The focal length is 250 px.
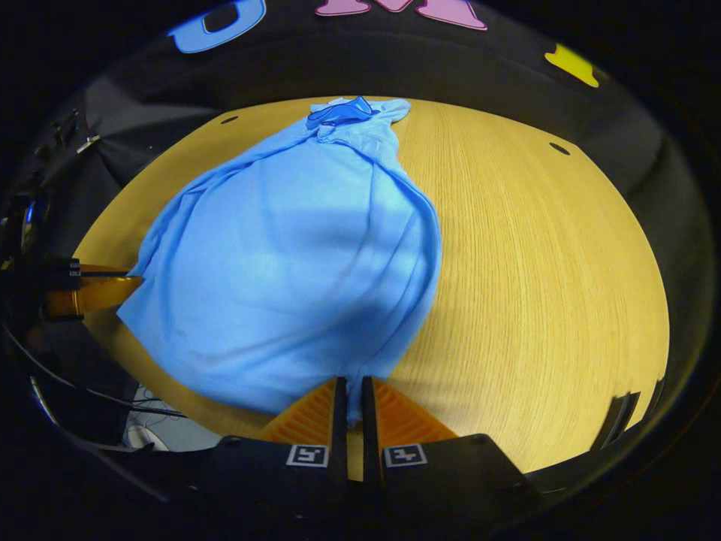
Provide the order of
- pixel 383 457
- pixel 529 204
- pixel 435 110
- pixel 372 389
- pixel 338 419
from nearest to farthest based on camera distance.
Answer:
pixel 383 457 < pixel 338 419 < pixel 372 389 < pixel 529 204 < pixel 435 110

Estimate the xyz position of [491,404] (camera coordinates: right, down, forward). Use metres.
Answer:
(0.084, 0.095, 0.113)

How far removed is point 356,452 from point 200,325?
14.7 cm

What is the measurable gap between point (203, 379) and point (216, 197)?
22.2 cm

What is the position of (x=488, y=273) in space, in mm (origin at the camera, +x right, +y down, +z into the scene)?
(99, 2, 167)

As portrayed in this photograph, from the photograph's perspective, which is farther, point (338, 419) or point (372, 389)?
point (372, 389)

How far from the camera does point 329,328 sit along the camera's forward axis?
0.486ft

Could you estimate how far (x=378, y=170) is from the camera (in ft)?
0.779

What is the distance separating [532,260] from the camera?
0.171 m

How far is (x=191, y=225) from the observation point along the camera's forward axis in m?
0.210

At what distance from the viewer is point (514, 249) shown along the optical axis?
0.585 feet

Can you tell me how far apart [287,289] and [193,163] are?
1.245ft

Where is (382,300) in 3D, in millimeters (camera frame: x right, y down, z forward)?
(15, 22, 157)

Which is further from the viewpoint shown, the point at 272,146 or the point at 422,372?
the point at 272,146

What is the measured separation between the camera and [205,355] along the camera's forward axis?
135 mm

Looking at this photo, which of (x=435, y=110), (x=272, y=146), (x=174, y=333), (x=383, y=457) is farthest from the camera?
(x=435, y=110)

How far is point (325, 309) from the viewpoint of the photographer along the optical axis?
0.510ft

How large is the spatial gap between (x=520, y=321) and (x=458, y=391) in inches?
2.86

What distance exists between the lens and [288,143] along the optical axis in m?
0.280

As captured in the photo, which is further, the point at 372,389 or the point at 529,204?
the point at 529,204

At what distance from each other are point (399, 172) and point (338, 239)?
11.0 cm

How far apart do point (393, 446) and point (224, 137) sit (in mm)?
584

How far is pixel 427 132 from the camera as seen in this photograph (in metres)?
0.312
